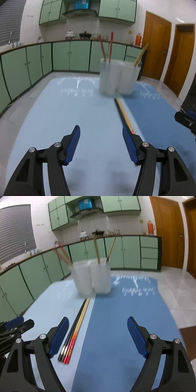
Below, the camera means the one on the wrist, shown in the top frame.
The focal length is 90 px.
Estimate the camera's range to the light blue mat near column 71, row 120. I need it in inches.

9.0

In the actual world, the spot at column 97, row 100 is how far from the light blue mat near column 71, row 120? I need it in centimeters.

11.8

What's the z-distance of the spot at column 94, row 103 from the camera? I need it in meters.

0.299

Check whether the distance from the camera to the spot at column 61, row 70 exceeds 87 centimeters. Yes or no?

Yes.

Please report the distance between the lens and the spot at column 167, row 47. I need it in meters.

1.815

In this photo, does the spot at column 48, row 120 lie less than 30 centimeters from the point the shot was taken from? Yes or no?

Yes.

